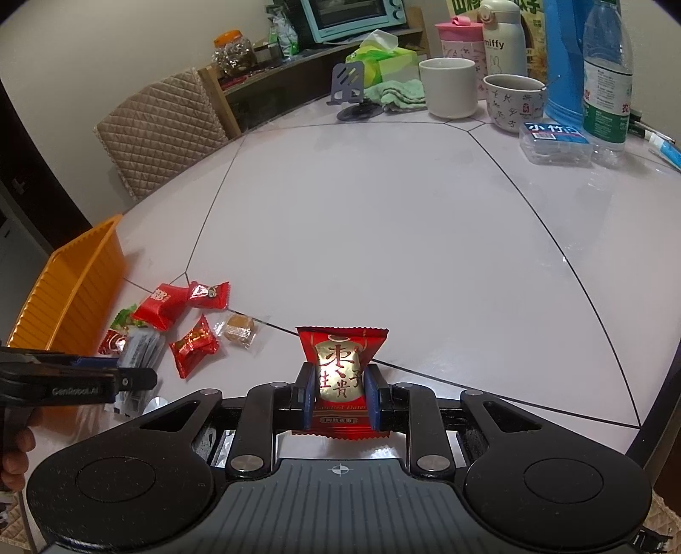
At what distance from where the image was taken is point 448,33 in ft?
1.19

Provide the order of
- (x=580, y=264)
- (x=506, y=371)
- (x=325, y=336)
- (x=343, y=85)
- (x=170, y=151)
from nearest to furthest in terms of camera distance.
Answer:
(x=325, y=336) < (x=506, y=371) < (x=580, y=264) < (x=343, y=85) < (x=170, y=151)

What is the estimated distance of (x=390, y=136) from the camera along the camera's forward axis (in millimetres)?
405

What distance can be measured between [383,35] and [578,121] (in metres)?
0.38

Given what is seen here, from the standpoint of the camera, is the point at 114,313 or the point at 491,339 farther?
the point at 114,313

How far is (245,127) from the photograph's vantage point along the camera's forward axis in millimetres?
1139

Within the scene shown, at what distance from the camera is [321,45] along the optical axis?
931 millimetres

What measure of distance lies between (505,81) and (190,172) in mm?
561

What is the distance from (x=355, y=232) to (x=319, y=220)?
4.7 centimetres

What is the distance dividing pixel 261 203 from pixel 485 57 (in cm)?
42.9

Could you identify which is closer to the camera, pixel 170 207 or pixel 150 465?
pixel 150 465

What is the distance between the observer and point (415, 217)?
0.28 metres

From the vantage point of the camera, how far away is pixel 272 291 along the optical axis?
0.27 m

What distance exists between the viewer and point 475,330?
7.93 inches

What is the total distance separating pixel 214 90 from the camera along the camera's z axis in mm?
820

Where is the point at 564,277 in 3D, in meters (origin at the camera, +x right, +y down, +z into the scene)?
(0.176, -0.013, 0.203)

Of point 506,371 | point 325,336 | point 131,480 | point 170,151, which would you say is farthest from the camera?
point 170,151

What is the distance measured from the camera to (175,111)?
89.2cm

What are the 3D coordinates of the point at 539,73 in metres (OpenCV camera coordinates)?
(0.372, -0.410, 0.394)

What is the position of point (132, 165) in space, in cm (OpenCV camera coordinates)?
(-75.3, -46.9, 90.8)

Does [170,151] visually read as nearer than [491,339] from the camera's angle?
No

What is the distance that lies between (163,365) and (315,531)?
10.51 inches

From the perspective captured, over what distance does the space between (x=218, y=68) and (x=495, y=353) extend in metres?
1.28
